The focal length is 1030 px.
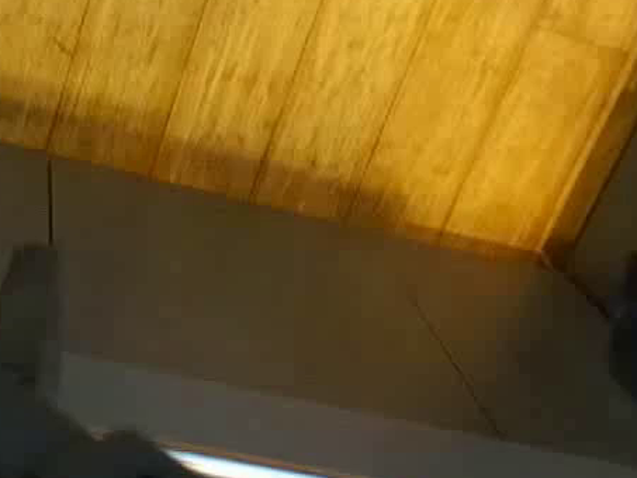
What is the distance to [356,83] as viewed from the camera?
1.463 m

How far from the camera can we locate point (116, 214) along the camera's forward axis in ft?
3.923

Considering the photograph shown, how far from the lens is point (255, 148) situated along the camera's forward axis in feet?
4.817

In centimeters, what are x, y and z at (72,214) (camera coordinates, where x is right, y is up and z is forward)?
(-28.1, 2.7, 115.5)

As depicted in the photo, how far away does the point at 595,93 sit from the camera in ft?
5.099

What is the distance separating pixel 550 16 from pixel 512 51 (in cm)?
6.8

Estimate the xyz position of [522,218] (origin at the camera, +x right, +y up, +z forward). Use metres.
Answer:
(0.297, 0.033, 1.620)

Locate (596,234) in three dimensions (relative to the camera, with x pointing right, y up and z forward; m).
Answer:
(0.387, 0.010, 1.561)

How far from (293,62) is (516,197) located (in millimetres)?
408

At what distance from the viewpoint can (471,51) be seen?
148.4 centimetres

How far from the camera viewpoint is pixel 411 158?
5.030ft

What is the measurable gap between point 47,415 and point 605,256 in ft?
4.870

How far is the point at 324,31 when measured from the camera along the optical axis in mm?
1419

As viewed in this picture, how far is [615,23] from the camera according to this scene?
151.4 cm

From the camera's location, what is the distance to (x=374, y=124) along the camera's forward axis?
1496 mm
